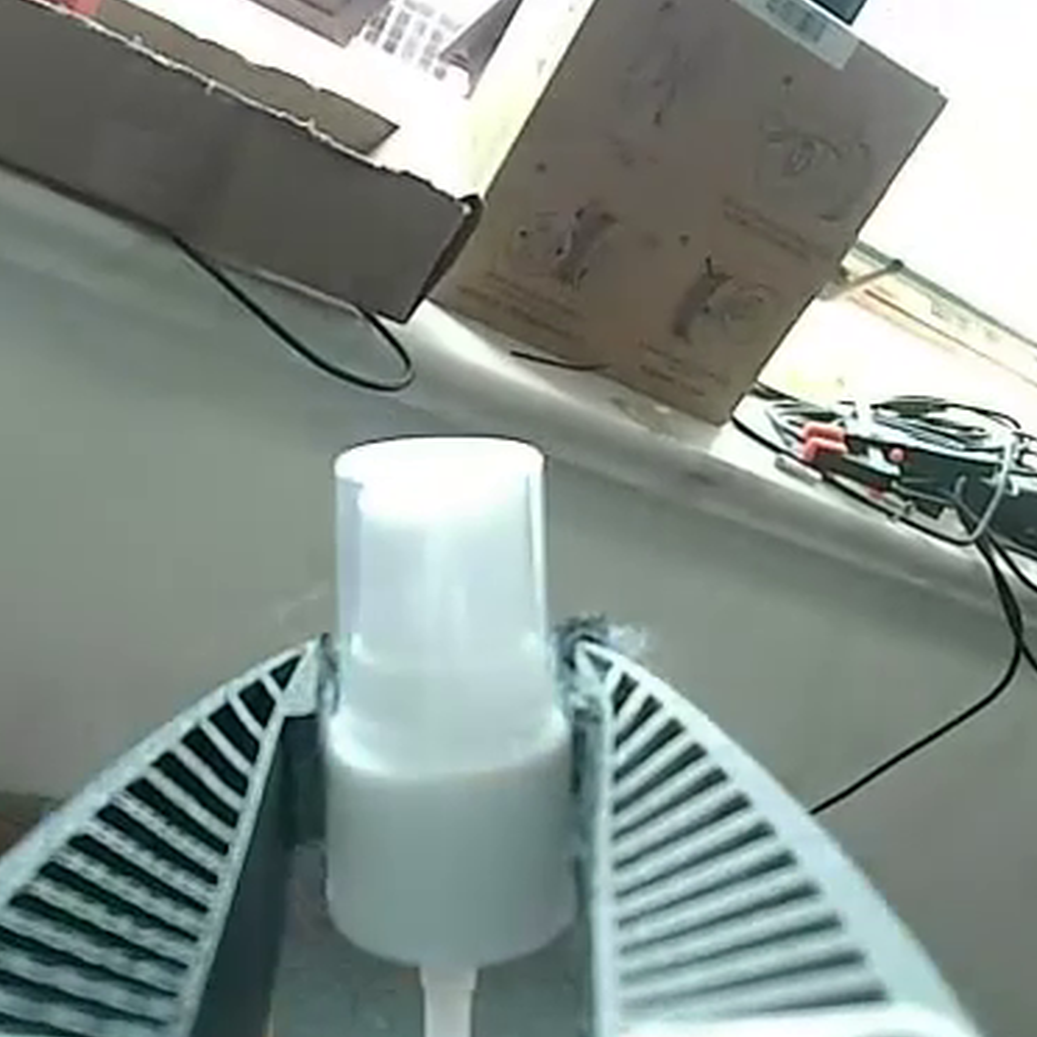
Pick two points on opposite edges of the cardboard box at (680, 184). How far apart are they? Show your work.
True size: about 18.8 cm
Opposite edges: (490, 61), (827, 279)
Apparent size = sqrt((827 - 490)^2 + (279 - 61)^2) = 401 px
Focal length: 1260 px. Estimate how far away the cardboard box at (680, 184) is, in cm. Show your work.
Depth = focal length * true size / apparent size = 1260 * 18.8 / 401 = 59.1 cm
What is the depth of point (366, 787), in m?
0.120
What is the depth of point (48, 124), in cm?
38.6
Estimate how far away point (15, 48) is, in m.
0.371
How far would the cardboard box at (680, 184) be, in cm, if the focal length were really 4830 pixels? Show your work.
Depth = focal length * true size / apparent size = 4830 * 18.8 / 401 = 226.4 cm
